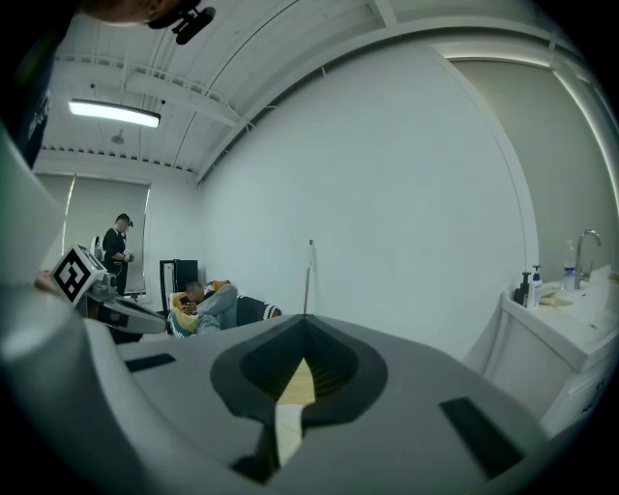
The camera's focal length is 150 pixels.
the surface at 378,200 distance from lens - 69 cm.
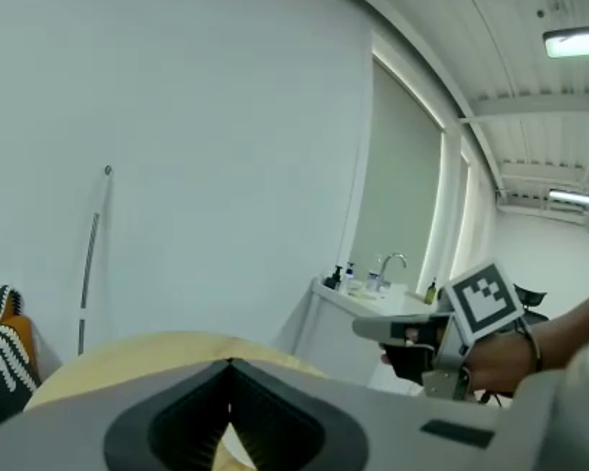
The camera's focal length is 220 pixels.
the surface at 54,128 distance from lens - 42 cm.
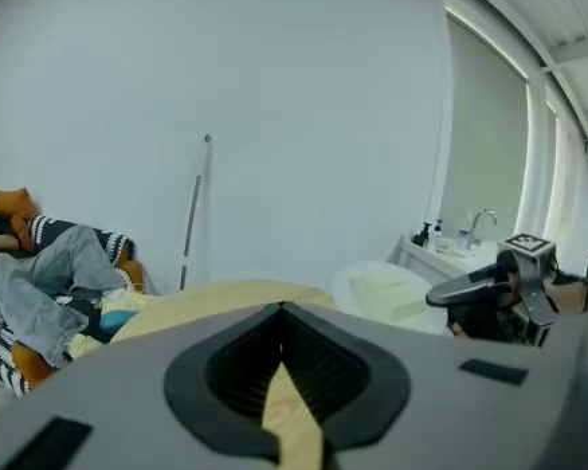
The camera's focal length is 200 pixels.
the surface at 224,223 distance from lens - 85 cm.
